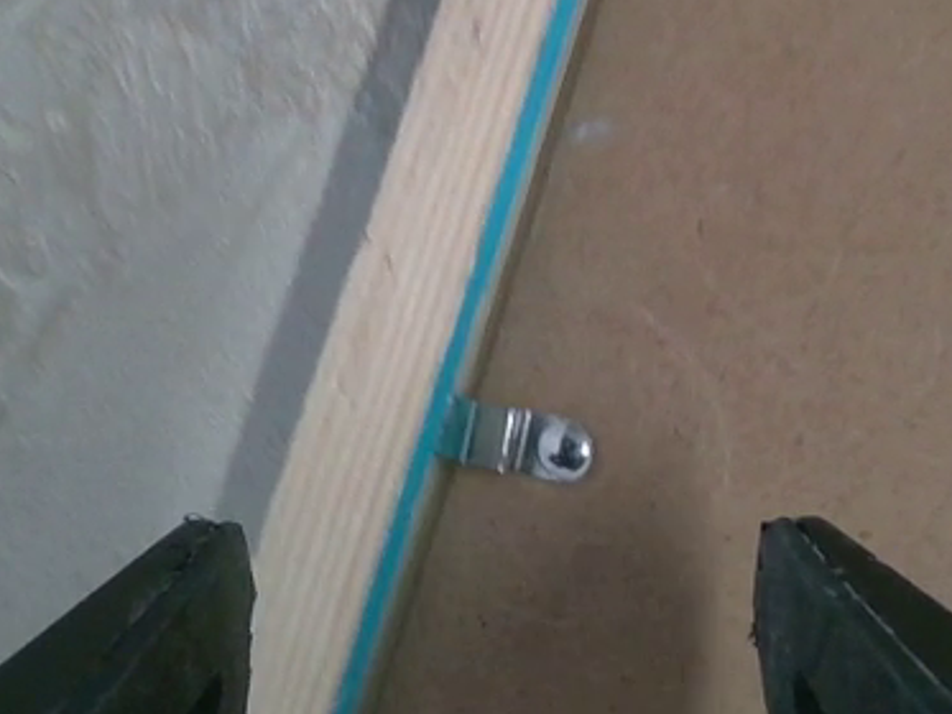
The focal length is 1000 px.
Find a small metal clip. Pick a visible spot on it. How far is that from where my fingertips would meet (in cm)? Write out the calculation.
Where the fingertips would meet: at (502, 580), depth ≈ 9.5 cm
Small metal clip: at (493, 439), depth ≈ 12.1 cm
Ahead = object depth − fingertip depth = 12.1 − 9.5 = 2.6 cm
Right of the fingertips ≈ -0.1 cm
Down from the fingertips ≈ -0.8 cm
Distance = √(ahead² + right² + down²) = √(2.6² + (-0.1)² + (-0.8)²) = 2.7 cm
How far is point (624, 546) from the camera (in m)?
0.12
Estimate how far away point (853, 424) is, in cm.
11.1
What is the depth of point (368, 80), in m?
0.15
